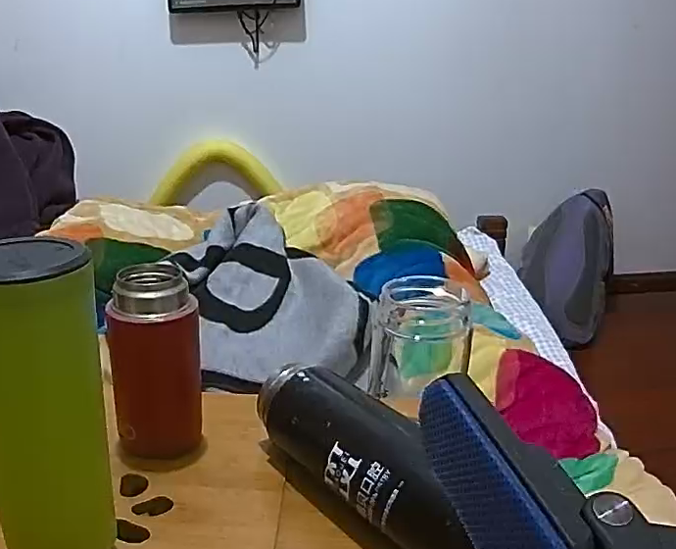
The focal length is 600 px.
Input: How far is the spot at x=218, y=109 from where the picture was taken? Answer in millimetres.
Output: 1850
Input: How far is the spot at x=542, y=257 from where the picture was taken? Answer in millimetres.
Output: 1888
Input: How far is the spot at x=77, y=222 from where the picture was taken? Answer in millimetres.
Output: 1022
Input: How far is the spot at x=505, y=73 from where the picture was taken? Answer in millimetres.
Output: 1856
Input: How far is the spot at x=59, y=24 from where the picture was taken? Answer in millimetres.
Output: 1695
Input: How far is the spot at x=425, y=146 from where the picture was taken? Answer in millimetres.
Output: 1933
